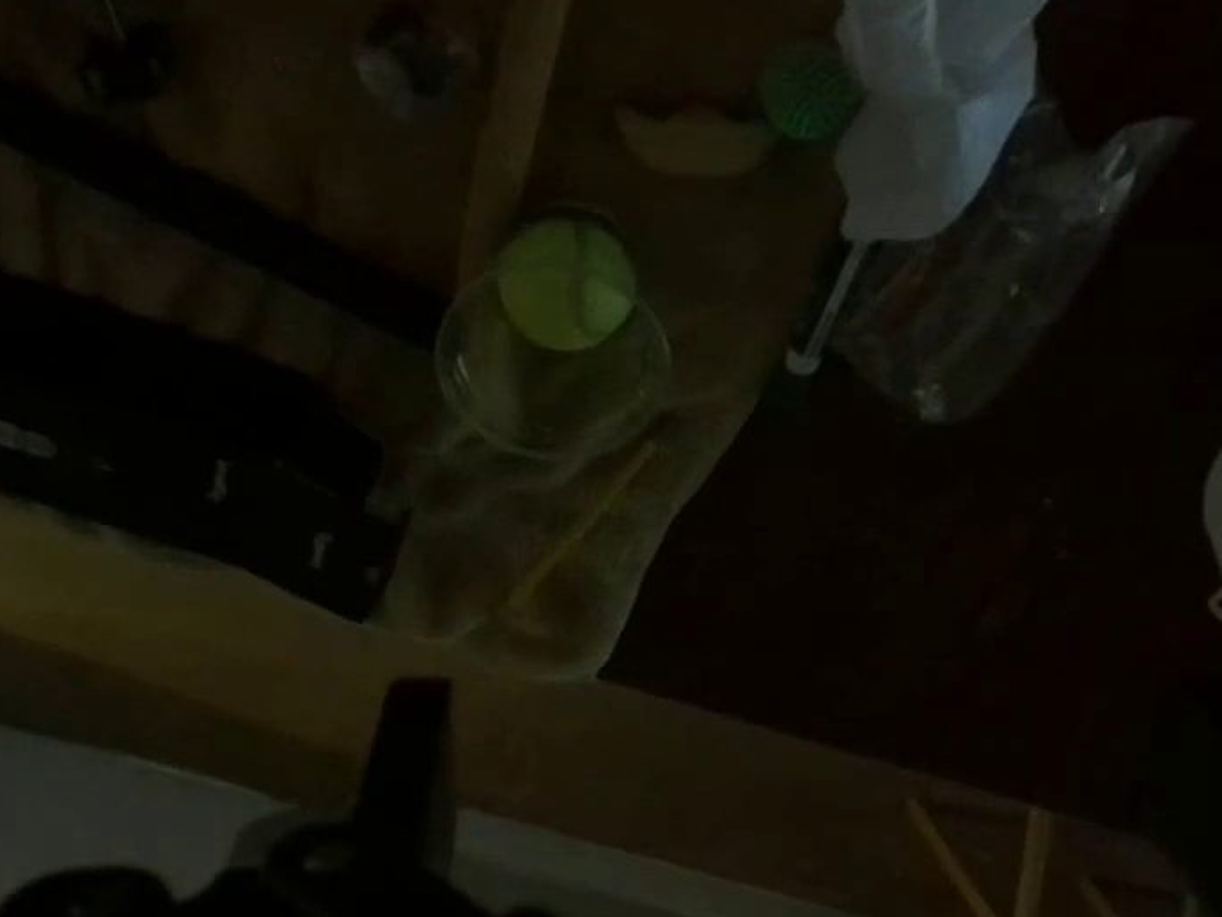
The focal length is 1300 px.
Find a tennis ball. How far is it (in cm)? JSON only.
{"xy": [566, 270], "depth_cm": 55.1}
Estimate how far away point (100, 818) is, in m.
2.05
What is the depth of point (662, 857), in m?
2.09
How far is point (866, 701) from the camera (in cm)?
80.9
